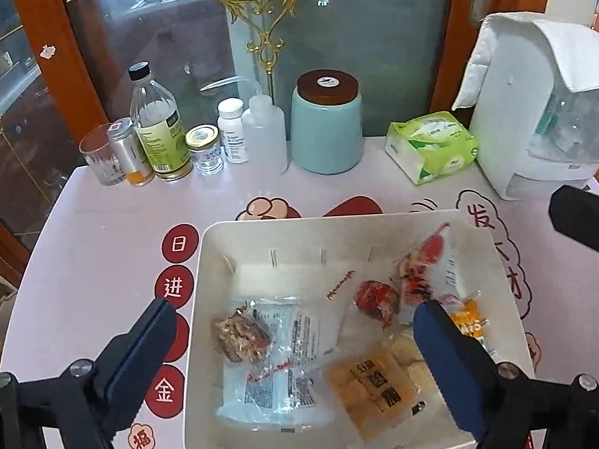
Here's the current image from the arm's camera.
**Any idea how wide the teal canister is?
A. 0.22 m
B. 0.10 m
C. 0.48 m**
B. 0.10 m

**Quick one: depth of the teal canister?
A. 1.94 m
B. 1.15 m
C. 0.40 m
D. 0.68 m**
C. 0.40 m

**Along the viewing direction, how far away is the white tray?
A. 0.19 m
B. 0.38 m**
B. 0.38 m

